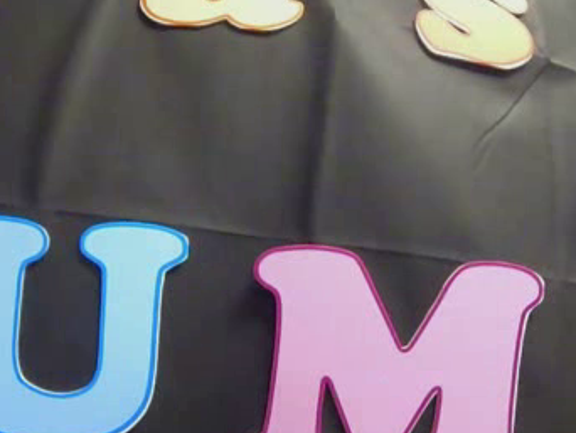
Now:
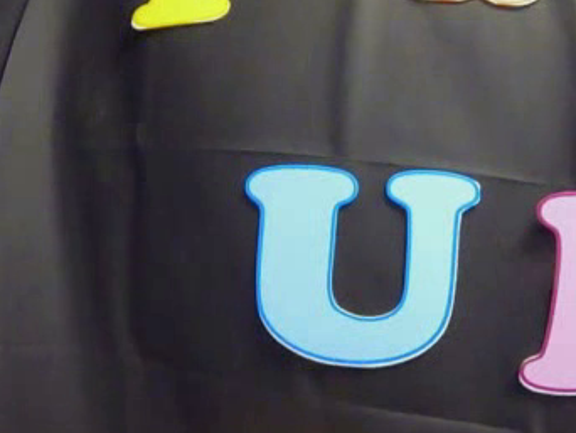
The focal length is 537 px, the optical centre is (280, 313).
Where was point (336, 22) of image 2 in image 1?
[58, 51]
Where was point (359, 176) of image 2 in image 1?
[52, 228]
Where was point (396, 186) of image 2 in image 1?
[92, 240]
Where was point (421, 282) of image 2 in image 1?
[118, 353]
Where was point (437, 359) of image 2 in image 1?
out of view
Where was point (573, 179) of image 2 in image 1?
[301, 231]
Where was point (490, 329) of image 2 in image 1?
[203, 405]
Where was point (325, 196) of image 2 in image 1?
[13, 251]
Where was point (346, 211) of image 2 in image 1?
[34, 270]
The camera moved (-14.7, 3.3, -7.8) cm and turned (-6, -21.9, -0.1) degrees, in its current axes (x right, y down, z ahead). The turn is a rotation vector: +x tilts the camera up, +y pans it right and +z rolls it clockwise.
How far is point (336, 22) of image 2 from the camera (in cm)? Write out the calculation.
Same point in image 1: (58, 51)
Lens distortion: too large to triangulate
Depth ≈ 71.4 cm
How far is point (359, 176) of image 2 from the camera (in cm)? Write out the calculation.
Same point in image 1: (52, 228)
Lens distortion: too large to triangulate
Depth ≈ 73.5 cm
